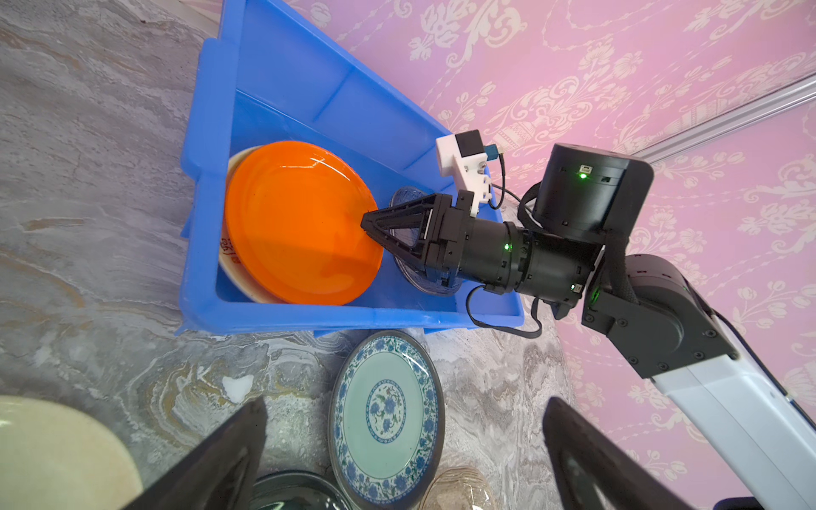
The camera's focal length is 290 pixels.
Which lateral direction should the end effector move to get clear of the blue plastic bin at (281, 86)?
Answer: Right
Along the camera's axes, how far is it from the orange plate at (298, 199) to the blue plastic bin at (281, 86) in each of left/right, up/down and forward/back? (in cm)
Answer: Left by 2.1 cm; up by 10.7 cm; forward by 1.1 cm
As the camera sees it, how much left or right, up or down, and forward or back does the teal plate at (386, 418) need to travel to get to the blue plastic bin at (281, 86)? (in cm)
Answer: Left by 10.4 cm; up by 31.4 cm; back by 0.9 cm
